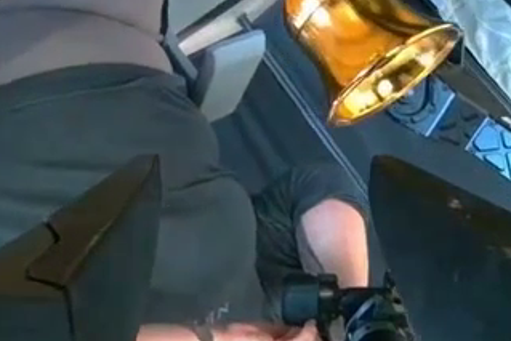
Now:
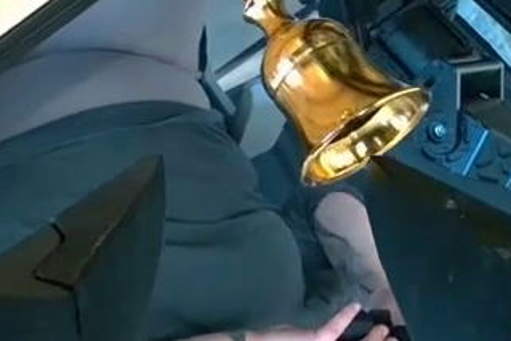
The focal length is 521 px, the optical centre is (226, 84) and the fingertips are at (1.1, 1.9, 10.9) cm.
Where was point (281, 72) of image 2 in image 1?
[305, 11]
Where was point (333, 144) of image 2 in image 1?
[360, 84]
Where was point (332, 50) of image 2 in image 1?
out of view
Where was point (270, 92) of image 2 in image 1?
[293, 32]
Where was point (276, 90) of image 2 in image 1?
[300, 30]
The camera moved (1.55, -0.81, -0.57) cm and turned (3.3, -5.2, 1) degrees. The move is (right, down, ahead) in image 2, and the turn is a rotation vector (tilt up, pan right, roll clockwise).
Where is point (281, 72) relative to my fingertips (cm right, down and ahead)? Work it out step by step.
Match in image 1: (305, 11)
Lens distortion: small
Corrected for the turn = (305, 11) rotated by (-3.3, 5.2, -1) degrees = (352, 39)
Shift in x = 352 - 281 = 71 px
Pixels from centre = 352 - 226 = 126 px
Depth = (focal length × move right - pixels from centre × move ahead) / shift = (521 × 1.55 - 126 × (-0.57)) / 71 = (807.55 - (-71.82)) / 71 = 879.37 / 71 = 12.4 cm
Right of the camera = (x - centre x) × depth / focal length = (281 - 226) × 12.4 / 521 = 1.3 cm
Down from the camera = (y - centre y) × depth / focal length = (72 - 84) × 12.4 / 521 = -0.3 cm
From the fingertips = (right, down, depth) - fingertips = (1.3, -0.3, 12.4) - (1.1, 1.9, 10.9) = (0.2, -2.2, 1.5) cm
If I closed now, would that point be between the fingertips? no
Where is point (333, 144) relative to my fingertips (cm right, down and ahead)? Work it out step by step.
Match in image 1: (360, 84)
Lens distortion: small
Corrected for the turn = (360, 84) rotated by (-3.3, 5.2, -1) degrees = (412, 112)
Shift in x = 412 - 333 = 79 px
Pixels from centre = 412 - 226 = 186 px
Depth = (focal length × move right - pixels from centre × move ahead) / shift = (521 × 1.55 - 186 × (-0.57)) / 79 = (807.55 - (-106.02)) / 79 = 913.57 / 79 = 11.6 cm
Right of the camera = (x - centre x) × depth / focal length = (333 - 226) × 11.6 / 521 = 2.4 cm
Down from the camera = (y - centre y) × depth / focal length = (144 - 84) × 11.6 / 521 = 1.3 cm
From the fingertips = (right, down, depth) - fingertips = (2.4, 1.3, 11.6) - (1.1, 1.9, 10.9) = (1.3, -0.6, 0.7) cm
If I closed now, would that point be between the fingertips? maybe
